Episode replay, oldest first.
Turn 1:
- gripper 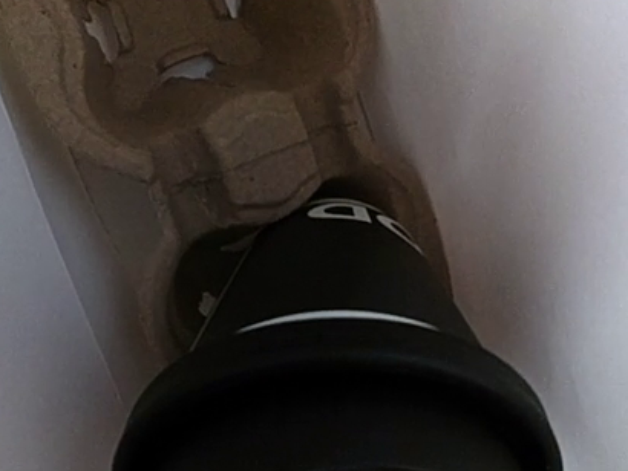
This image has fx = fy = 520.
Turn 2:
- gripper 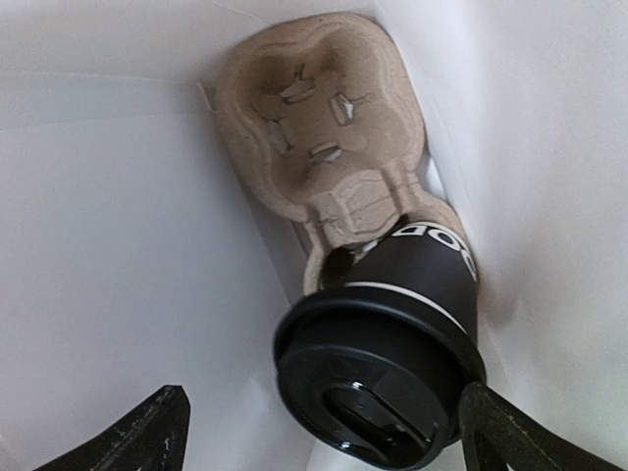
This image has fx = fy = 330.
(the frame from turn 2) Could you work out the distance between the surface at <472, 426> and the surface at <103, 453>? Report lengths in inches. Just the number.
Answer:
4.0
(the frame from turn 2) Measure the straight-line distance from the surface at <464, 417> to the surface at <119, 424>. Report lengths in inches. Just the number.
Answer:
4.0
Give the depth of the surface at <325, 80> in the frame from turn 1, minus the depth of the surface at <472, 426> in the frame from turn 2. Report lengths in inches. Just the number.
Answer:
2.6
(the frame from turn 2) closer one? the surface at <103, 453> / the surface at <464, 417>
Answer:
surface at <103, 453>
